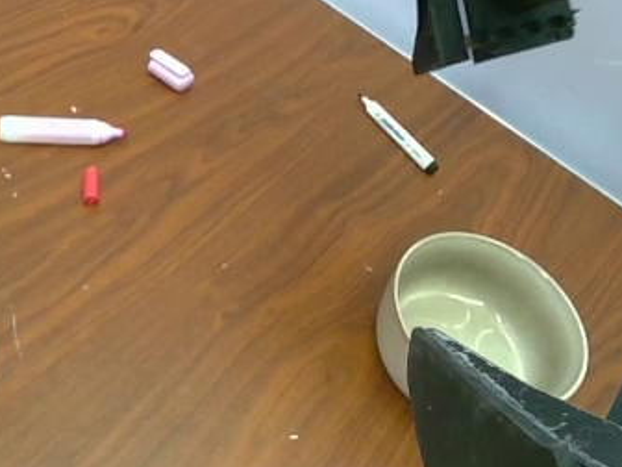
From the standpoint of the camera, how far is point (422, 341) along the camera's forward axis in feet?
0.471

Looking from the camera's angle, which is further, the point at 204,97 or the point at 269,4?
the point at 269,4

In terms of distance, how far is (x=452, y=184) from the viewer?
0.689m

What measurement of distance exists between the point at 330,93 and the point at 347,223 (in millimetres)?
168

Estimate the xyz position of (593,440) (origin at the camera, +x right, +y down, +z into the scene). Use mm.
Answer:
(34, 25, 93)

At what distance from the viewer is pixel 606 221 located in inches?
28.57

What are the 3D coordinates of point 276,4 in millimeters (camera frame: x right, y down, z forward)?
(-39, -252, 793)

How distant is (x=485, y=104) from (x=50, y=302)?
563 millimetres

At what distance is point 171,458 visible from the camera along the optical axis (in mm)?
439

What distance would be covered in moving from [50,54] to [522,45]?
0.403 m

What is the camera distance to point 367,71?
2.511ft

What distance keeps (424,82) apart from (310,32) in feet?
0.440

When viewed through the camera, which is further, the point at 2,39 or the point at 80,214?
the point at 2,39

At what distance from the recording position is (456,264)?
56.9 centimetres

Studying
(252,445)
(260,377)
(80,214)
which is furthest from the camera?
(80,214)

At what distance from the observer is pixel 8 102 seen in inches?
22.81

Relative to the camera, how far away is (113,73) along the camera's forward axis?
0.643m

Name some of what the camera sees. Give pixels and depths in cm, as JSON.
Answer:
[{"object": "red cap", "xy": [89, 184], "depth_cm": 54.2}, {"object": "beige bowl", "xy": [484, 314], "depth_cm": 58.0}, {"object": "pink pen", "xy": [58, 130], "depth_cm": 56.2}, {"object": "pale pink cap", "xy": [171, 69], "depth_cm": 64.5}]
